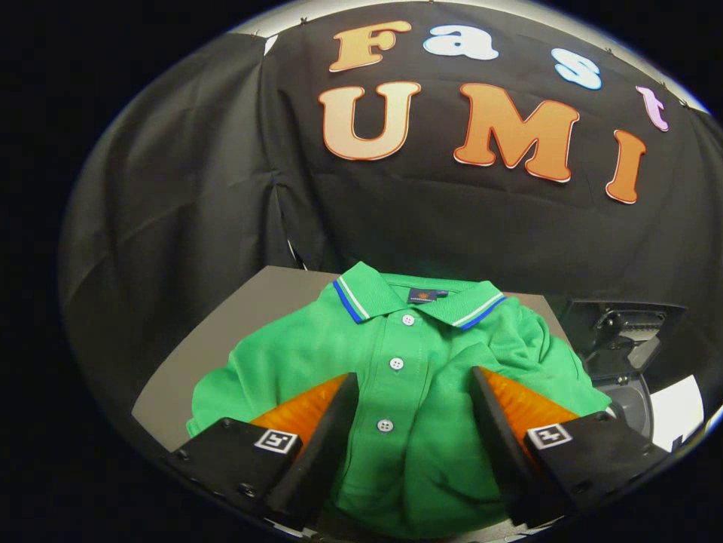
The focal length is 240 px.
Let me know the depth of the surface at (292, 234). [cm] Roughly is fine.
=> 89 centimetres
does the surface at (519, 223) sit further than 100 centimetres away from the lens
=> No
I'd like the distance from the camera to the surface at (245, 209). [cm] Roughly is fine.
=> 71 centimetres
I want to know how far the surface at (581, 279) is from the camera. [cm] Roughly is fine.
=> 61 centimetres
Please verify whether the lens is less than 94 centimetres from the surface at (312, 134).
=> Yes
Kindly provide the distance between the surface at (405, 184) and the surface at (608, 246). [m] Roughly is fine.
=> 0.78 metres
